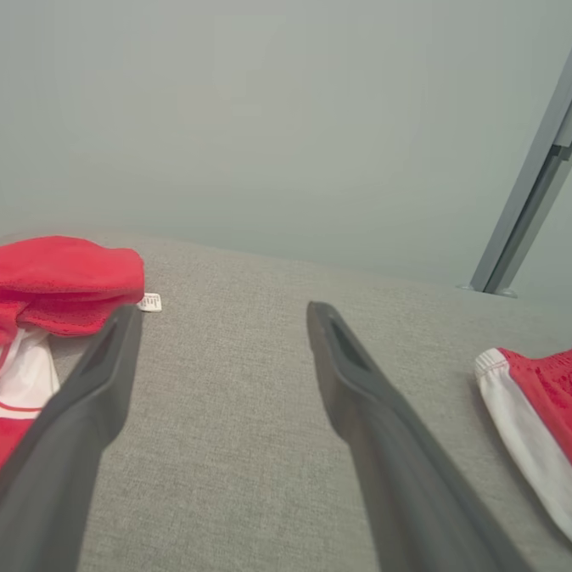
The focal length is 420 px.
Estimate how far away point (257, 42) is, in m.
0.592
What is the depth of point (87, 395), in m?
0.075
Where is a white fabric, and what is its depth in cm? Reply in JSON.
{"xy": [565, 496], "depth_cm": 20.9}
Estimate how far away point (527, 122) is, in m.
0.587
